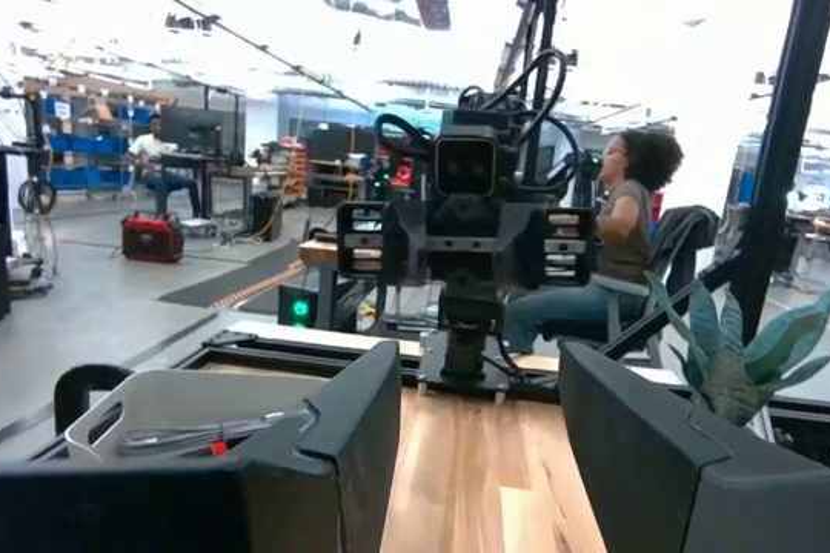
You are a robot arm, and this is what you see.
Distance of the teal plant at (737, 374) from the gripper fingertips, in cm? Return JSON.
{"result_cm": 43.3}
